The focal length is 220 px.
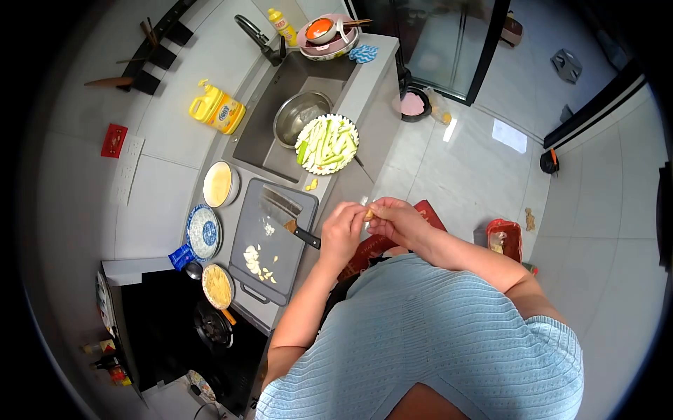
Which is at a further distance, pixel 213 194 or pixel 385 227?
pixel 213 194

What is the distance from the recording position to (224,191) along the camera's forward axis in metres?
0.709

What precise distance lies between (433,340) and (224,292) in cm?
75.2

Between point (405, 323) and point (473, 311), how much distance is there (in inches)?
3.41

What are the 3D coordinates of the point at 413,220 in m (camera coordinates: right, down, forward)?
(0.112, 0.006, 0.348)

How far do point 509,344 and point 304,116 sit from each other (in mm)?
991

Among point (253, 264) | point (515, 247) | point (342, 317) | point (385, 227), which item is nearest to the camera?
point (342, 317)

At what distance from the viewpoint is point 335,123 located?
61.2 centimetres

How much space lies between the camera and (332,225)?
0.350m

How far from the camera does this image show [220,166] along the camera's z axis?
0.692 metres

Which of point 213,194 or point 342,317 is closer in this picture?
point 342,317

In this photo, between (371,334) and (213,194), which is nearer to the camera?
(371,334)

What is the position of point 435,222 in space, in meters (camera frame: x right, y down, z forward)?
(0.568, 0.034, 1.295)

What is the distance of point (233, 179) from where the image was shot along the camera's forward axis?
0.666m

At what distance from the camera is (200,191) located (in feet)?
2.666

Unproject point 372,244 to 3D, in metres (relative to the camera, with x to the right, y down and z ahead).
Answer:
(0.166, 0.179, 1.387)

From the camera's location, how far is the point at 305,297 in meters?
0.354

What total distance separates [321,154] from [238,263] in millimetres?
490

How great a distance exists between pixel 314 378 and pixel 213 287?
65.9cm

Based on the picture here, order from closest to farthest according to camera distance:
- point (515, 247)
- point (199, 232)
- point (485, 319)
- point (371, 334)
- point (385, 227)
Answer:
point (485, 319) → point (371, 334) → point (385, 227) → point (199, 232) → point (515, 247)

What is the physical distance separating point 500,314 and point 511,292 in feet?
0.337

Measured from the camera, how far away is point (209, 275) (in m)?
0.724

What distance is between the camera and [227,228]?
29.39 inches
